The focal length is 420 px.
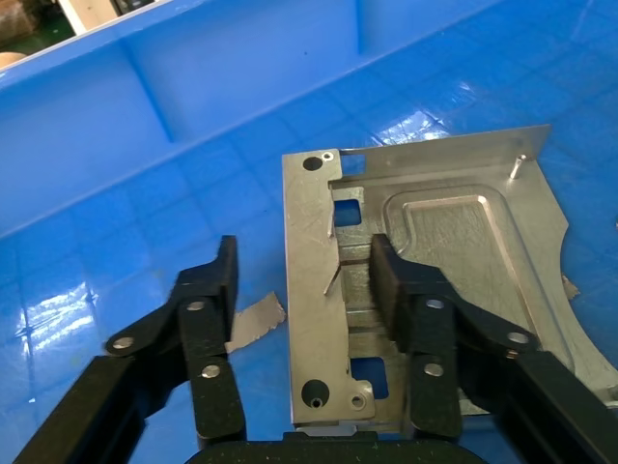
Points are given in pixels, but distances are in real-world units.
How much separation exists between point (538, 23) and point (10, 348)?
1.613ft

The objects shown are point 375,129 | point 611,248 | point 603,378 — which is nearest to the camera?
point 603,378

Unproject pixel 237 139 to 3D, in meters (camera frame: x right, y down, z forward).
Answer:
(-0.061, -0.078, 0.352)

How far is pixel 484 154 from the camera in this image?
0.273 metres

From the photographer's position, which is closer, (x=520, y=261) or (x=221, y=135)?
(x=520, y=261)

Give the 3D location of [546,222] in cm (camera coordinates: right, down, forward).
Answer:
(14.0, -0.5, 26.0)

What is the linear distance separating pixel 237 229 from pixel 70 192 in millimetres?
152

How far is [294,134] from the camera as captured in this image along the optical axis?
13.66 inches

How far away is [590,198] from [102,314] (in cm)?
31.9

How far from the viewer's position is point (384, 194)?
0.895ft

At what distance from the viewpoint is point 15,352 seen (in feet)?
0.844

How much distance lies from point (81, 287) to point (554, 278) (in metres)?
0.296

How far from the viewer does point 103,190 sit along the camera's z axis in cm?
33.9

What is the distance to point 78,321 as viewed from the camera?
26.5cm

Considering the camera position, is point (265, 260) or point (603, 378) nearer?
point (603, 378)

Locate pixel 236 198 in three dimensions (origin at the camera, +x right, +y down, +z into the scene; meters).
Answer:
(-0.055, -0.025, 0.312)

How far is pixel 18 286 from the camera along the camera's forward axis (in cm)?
29.0

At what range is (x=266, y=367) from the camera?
0.236m

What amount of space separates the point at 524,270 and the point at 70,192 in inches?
12.99

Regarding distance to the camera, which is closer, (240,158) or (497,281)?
(497,281)

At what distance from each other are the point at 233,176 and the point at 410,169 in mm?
135

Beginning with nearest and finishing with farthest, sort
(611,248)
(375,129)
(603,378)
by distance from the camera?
(603,378)
(611,248)
(375,129)

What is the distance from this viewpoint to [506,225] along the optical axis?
0.820 feet
